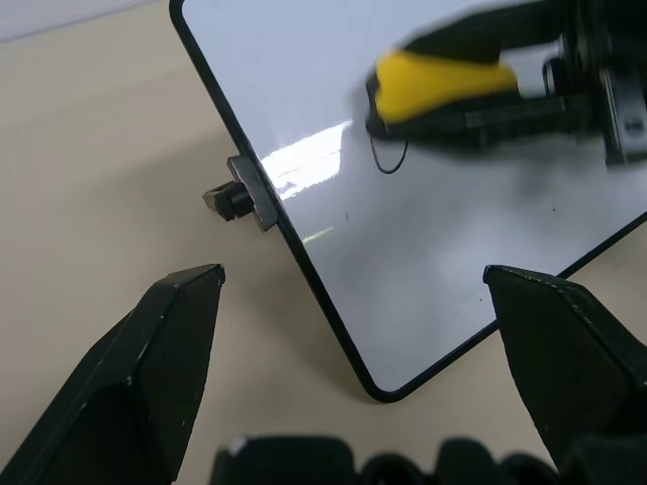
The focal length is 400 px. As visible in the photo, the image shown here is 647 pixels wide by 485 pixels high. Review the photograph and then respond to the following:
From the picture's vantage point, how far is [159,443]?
0.213 ft

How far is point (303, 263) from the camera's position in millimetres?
154

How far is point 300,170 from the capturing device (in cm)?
15.6

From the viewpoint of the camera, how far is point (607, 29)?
13.6 cm

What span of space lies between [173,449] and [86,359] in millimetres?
22

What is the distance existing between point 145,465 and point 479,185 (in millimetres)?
160

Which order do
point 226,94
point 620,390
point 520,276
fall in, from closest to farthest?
point 620,390
point 520,276
point 226,94

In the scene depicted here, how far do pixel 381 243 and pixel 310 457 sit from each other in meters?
0.114

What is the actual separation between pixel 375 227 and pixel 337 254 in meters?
0.020

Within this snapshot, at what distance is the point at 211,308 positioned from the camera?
95 mm

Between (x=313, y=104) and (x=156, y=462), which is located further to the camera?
(x=313, y=104)

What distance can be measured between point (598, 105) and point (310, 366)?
15.4cm

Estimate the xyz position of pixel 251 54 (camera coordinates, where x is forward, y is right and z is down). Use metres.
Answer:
(0.151, -0.028, -0.073)

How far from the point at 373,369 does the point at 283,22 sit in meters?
0.142

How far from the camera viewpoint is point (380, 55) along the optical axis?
6.64 inches

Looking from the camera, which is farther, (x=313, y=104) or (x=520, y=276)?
(x=313, y=104)

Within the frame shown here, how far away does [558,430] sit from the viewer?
7.4cm

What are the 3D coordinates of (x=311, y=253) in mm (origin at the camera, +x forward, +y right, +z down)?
(154, -5, 3)

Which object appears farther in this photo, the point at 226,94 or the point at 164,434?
the point at 226,94

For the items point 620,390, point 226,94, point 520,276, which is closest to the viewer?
point 620,390

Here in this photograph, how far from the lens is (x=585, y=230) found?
189mm

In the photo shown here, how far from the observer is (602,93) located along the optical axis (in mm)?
140

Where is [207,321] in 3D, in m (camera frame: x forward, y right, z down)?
(0.091, -0.026, 0.018)
